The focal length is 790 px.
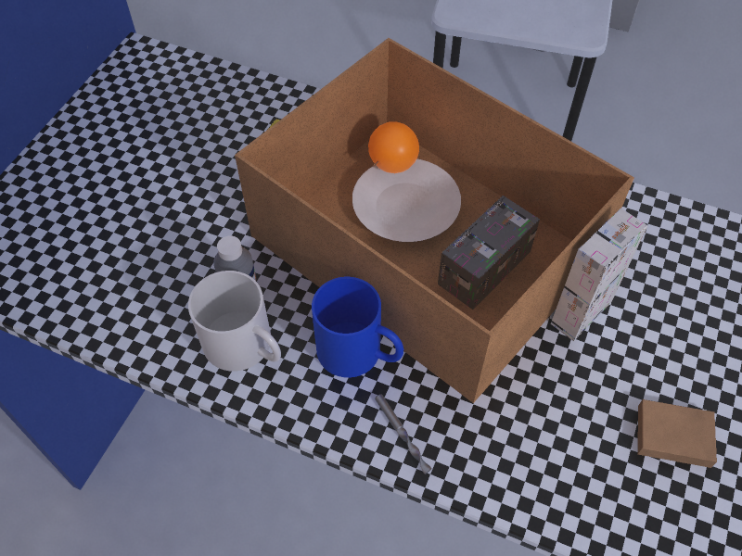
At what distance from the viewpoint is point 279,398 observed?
993mm

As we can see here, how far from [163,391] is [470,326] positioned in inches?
16.13

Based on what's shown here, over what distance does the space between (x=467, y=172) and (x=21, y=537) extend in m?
1.27

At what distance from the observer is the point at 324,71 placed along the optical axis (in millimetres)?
2549

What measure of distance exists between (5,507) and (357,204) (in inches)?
46.32

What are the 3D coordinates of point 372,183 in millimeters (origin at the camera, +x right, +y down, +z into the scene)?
(2, -141, 1172)

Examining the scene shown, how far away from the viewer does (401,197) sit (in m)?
1.17

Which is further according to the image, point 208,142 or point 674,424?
point 208,142

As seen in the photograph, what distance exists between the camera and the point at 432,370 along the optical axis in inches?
39.73

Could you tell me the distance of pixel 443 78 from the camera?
109.2 centimetres

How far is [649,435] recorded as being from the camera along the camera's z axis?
945 millimetres

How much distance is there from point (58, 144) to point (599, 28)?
1350 mm

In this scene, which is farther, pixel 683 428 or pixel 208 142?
pixel 208 142

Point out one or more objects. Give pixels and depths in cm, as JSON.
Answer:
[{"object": "box", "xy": [487, 251], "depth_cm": 102.5}]

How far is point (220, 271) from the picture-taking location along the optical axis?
1.00 m

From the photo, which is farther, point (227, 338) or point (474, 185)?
point (474, 185)

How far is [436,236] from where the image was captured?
113.3cm

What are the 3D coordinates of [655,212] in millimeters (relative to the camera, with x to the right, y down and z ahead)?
(419, -96, 1162)
